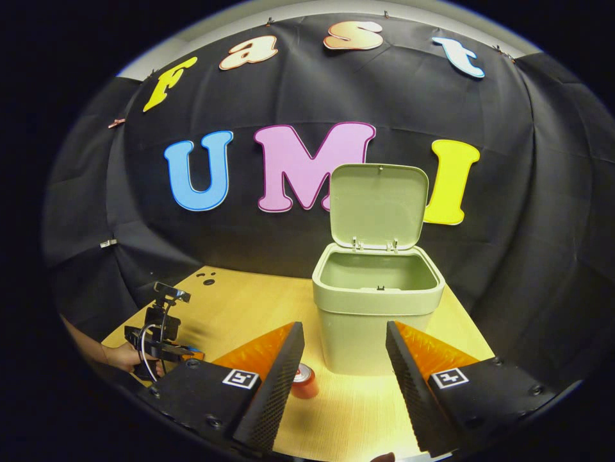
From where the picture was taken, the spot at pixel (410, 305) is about 23.1 centimeters away.
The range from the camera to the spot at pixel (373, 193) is 37.7 centimeters.
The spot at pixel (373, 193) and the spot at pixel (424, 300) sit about 24.3 centimeters from each other.
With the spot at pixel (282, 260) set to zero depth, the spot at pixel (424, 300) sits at -55.3 centimeters.
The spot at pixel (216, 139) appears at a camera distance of 57.7 centimeters.
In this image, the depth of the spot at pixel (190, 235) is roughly 79.6 centimeters.
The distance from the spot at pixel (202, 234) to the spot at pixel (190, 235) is 8.1 centimeters.
